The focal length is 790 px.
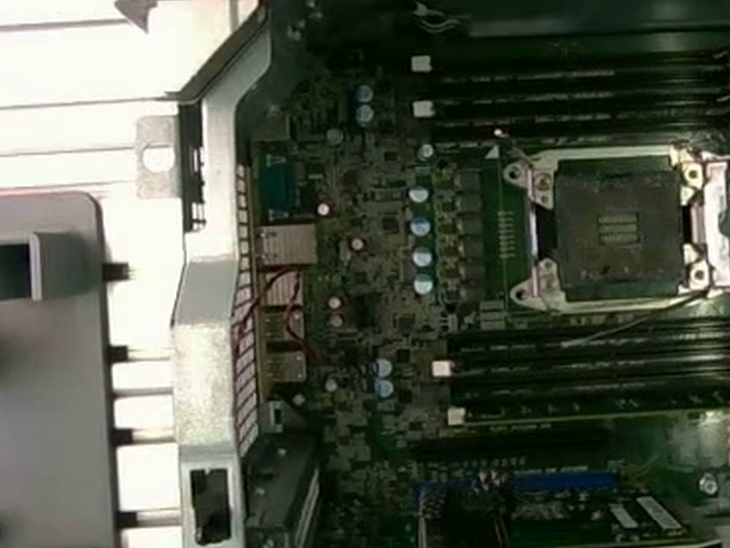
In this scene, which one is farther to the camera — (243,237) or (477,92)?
(477,92)

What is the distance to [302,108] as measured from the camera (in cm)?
36.0

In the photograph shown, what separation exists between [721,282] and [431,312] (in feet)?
0.433

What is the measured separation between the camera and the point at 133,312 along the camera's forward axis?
0.389 metres

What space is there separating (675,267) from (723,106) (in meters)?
0.078

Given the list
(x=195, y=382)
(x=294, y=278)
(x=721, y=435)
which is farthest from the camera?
(x=721, y=435)

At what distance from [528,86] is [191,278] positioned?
0.200 m

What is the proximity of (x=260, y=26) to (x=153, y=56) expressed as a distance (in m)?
0.031

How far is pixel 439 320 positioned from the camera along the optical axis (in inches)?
14.28

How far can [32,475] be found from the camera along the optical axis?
39.0 centimetres

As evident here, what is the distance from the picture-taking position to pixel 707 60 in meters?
0.349

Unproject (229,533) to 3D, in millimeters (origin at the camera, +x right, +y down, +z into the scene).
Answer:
(-36, 69, 219)

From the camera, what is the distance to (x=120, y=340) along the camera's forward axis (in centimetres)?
39.0

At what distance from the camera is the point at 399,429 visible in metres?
0.366

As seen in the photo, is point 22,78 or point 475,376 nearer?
point 475,376

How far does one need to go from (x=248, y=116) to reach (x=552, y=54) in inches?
6.77

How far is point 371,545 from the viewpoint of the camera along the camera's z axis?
364 mm

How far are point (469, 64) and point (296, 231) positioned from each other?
4.36 inches

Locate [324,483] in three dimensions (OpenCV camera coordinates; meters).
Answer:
(-0.018, 0.095, 0.369)

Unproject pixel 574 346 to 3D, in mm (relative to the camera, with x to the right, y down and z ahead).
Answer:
(96, 33, 360)

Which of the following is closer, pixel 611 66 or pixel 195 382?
pixel 195 382

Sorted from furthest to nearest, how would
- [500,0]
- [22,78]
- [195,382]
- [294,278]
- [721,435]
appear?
[22,78] → [721,435] → [294,278] → [500,0] → [195,382]

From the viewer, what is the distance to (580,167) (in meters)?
0.355
